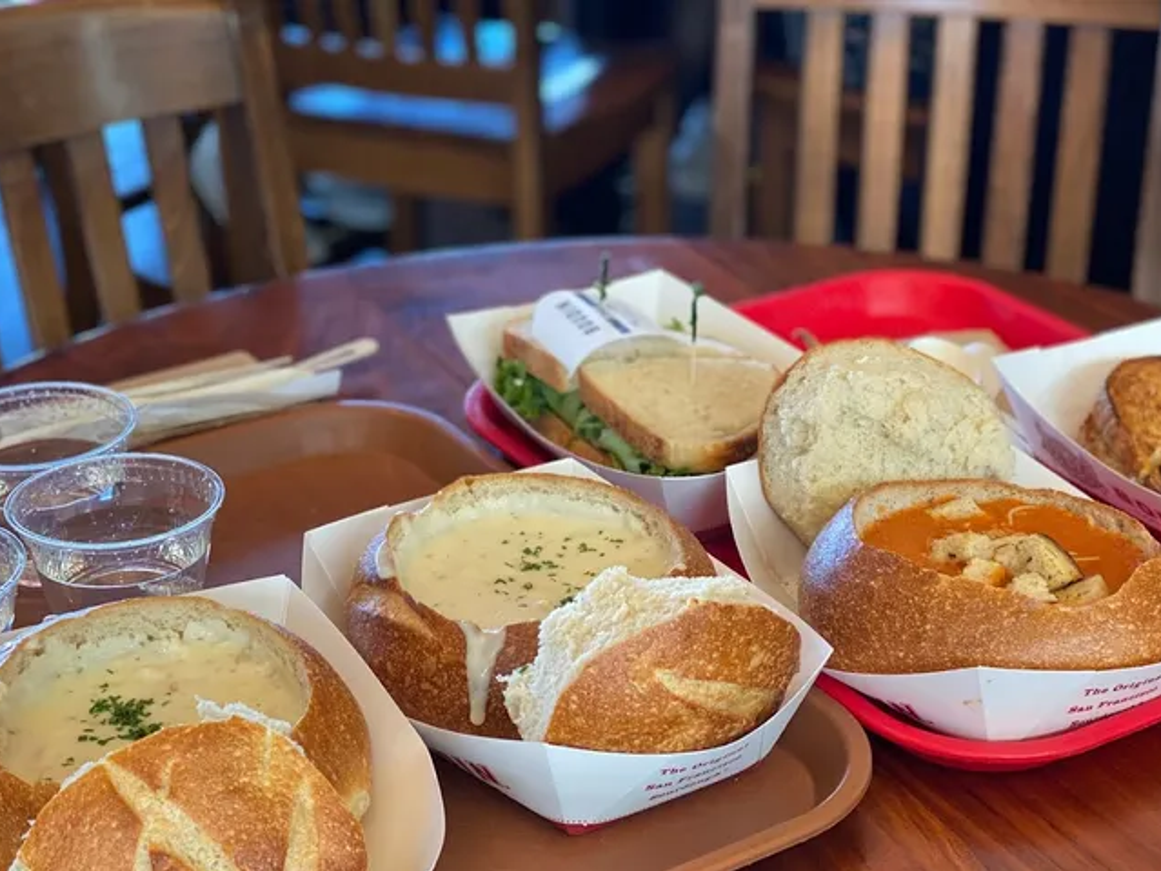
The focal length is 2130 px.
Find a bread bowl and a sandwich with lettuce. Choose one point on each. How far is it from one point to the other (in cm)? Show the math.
Bread bowl: pixel (124, 706), depth ~ 77.7 cm
Sandwich with lettuce: pixel (640, 400), depth ~ 108.8 cm
Difference in the image plane ~ 23.0 cm
Depth difference = 108.8 - 77.7 = 31.1 cm
Distance = sqrt(difference in the image plane**2 + depth difference**2) = sqrt(23.0**2 + 31.1**2) = 38.7 cm
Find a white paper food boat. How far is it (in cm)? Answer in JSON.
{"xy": [544, 762], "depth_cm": 76.5}
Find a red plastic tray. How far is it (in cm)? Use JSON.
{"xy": [907, 310], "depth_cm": 123.8}
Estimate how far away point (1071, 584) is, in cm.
84.8
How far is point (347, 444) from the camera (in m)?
1.08
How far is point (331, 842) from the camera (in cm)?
71.6
